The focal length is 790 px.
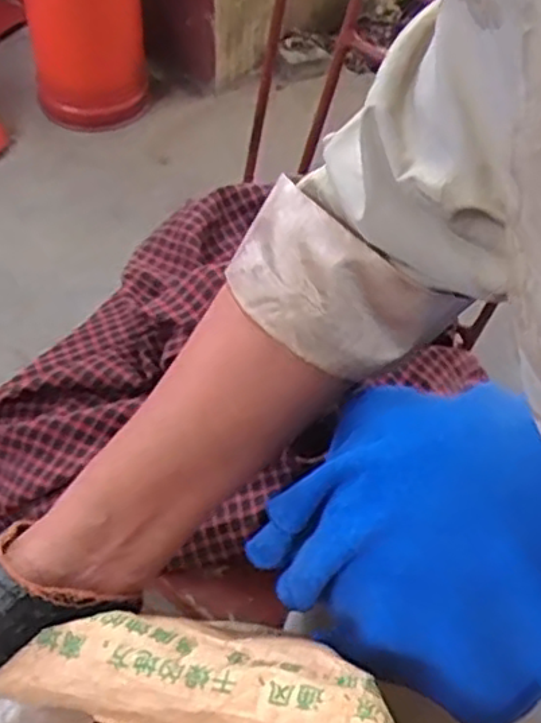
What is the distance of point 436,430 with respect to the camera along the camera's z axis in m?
0.35

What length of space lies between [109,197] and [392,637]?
926 millimetres

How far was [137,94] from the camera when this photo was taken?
117.8 centimetres

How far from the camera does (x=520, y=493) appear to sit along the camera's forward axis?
34.3cm

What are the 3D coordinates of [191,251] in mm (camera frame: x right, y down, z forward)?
(-58, -81, 583)

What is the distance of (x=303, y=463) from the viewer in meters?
0.48

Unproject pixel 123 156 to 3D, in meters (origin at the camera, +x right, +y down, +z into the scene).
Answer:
(-0.219, -0.305, 1.186)

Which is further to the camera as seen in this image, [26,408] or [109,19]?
[109,19]

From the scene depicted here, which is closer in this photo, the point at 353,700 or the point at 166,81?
the point at 353,700

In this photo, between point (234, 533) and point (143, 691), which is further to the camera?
point (234, 533)

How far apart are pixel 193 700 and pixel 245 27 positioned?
44.44 inches

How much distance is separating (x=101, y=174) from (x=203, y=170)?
154 millimetres

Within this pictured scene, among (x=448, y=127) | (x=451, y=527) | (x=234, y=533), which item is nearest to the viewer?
(x=448, y=127)

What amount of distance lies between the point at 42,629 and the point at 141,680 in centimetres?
5.2

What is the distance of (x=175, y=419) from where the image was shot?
0.37 meters

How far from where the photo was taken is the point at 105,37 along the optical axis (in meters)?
1.13

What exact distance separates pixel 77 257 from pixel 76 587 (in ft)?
2.54

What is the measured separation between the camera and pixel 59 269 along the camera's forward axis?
104.3 centimetres

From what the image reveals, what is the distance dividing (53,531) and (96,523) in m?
0.02

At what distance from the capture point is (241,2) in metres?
1.23

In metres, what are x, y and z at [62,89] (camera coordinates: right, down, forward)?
(-0.294, -0.386, 1.131)

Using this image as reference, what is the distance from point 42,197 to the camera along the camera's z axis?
1.11 meters

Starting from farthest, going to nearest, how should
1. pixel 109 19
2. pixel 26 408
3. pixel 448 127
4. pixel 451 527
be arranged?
pixel 109 19 → pixel 26 408 → pixel 451 527 → pixel 448 127
